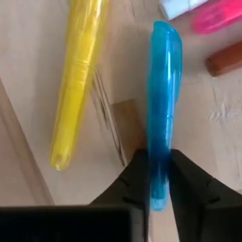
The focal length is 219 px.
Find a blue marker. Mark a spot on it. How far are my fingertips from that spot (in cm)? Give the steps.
Where the fingertips would meet: pixel (158, 159), depth ≈ 10.9 cm
Blue marker: pixel (160, 101), depth ≈ 8.0 cm
Forward = object depth − fingertip depth = 8.0 − 10.9 = -2.9 cm
Right of the fingertips ≈ -0.2 cm
Down from the fingertips ≈ -2.6 cm
Distance = √(forward² + right² + down²) = √((-2.9)² + (-0.2)² + (-2.6)²) = 3.9 cm
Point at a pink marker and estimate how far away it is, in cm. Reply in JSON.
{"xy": [230, 13], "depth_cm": 7.0}
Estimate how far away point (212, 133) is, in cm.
8.4
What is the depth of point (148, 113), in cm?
8.4
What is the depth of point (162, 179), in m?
0.090
